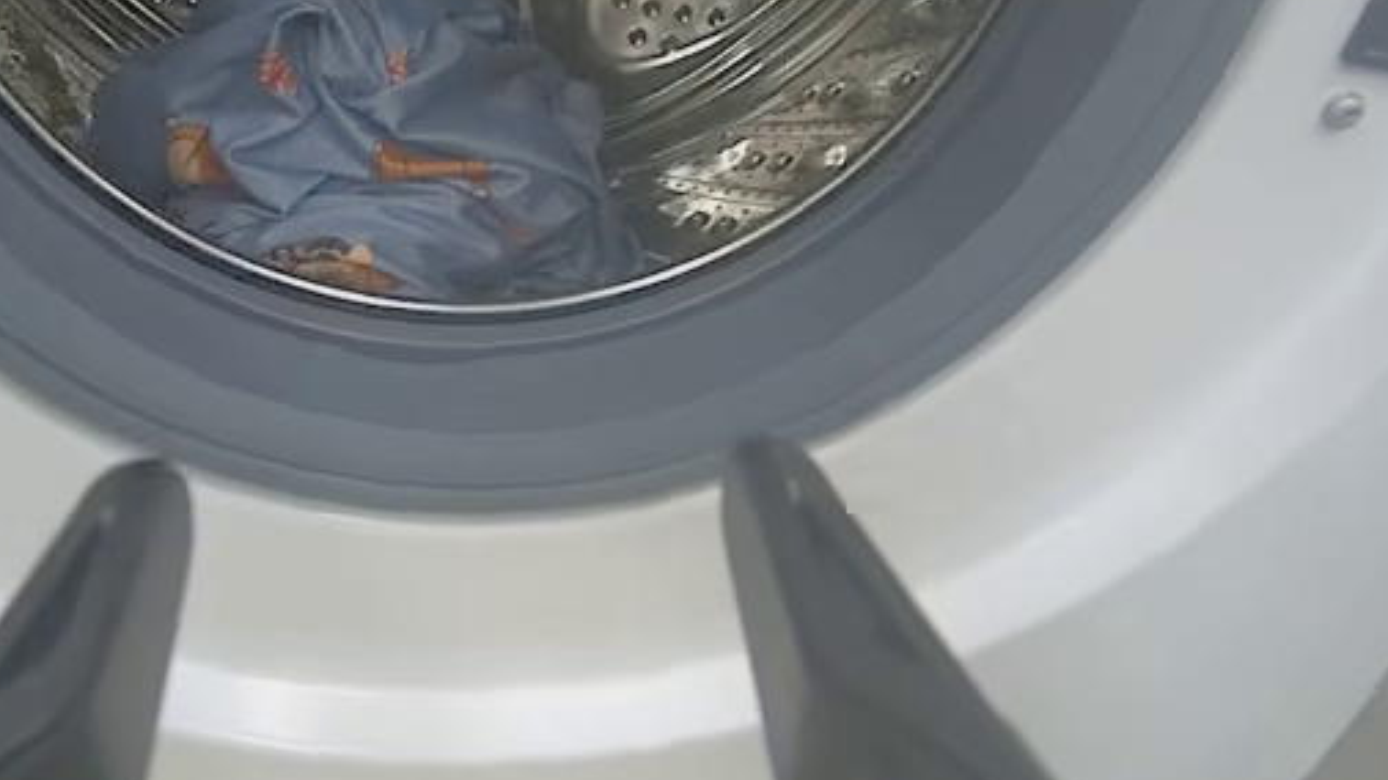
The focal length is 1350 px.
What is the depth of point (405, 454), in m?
0.342
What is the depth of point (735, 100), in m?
0.636
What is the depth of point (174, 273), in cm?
38.1
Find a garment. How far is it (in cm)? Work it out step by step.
Pixel: (353, 124)
Edge pixels: (112, 74), (600, 171)
Apparent size = sqrt((600 - 112)^2 + (171 - 74)^2) = 498 px
Actual size: about 16.7 cm
Distance = focal length * actual size / apparent size = 1350 * 16.7 / 498 = 45.3 cm
